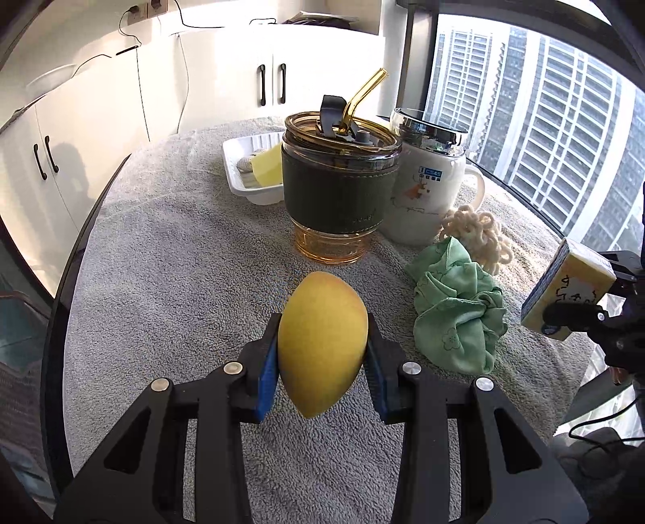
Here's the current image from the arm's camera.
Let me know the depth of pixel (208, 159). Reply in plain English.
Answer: I'd say 37.4 cm.
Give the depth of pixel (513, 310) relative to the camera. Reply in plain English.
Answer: Roughly 18.4 cm from the viewpoint.
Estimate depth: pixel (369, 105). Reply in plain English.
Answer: 75.9 cm from the camera.
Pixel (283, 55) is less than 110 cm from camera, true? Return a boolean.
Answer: True
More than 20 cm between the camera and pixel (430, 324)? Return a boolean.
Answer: False
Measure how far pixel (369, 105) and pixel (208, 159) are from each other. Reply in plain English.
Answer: That's roughly 65.2 cm.
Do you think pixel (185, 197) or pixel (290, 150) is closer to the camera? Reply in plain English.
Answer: Pixel (290, 150) is nearer the lens.
